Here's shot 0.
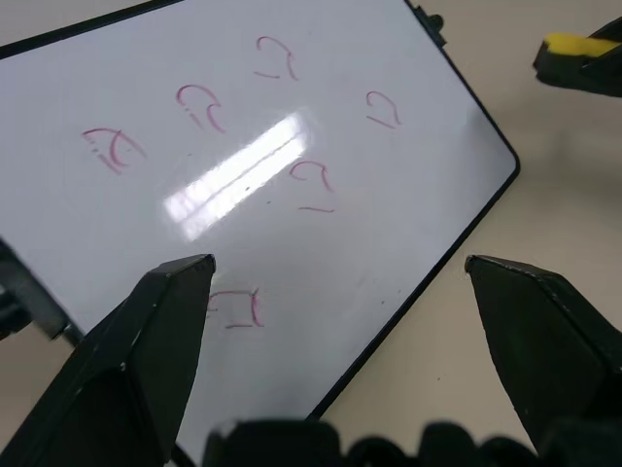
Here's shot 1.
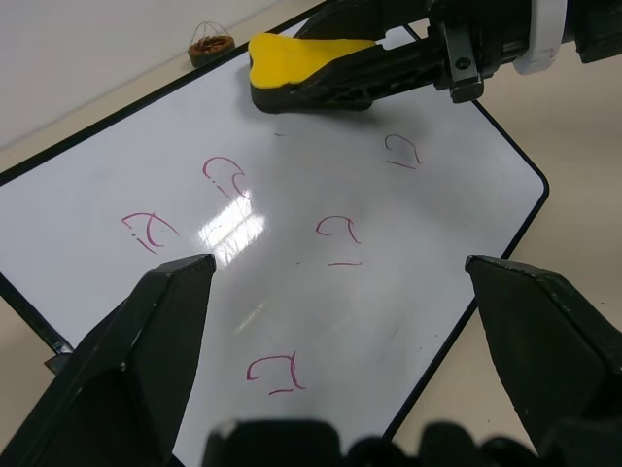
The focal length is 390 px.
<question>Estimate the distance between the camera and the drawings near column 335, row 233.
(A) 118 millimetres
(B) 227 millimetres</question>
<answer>B</answer>
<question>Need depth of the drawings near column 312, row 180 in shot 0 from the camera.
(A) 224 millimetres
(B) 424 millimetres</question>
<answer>A</answer>
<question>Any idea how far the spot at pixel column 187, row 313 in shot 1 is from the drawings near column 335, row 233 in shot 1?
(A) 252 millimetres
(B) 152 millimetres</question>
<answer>B</answer>
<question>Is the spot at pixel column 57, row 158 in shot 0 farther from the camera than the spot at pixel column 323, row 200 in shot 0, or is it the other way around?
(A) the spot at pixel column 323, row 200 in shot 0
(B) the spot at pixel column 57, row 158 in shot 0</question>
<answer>A</answer>
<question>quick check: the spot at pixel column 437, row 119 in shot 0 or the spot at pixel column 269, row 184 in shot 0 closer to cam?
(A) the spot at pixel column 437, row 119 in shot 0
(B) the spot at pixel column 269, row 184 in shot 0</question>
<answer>B</answer>
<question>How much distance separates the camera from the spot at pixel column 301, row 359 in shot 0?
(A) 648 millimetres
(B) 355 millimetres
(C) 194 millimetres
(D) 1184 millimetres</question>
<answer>C</answer>
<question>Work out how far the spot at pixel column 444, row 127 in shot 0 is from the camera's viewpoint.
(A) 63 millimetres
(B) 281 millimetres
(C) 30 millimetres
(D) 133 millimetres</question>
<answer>B</answer>
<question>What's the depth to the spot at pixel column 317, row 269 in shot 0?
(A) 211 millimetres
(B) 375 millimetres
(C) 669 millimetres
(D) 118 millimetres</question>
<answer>A</answer>
